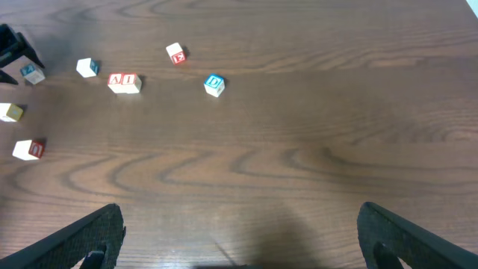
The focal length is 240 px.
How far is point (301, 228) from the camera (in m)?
0.394
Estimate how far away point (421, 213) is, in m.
0.387
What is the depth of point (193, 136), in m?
0.479
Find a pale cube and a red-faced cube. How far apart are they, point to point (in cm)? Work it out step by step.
Pale cube: pixel (32, 73), depth: about 54.8 cm
Red-faced cube: pixel (173, 48), depth: about 54.1 cm
Offset across the image: about 33.0 cm
Depth offset = 54.8 - 54.1 = 0.7 cm
Distance = sqrt(offset across the image^2 + depth offset^2) = sqrt(33.0^2 + 0.7^2) = 33.0 cm
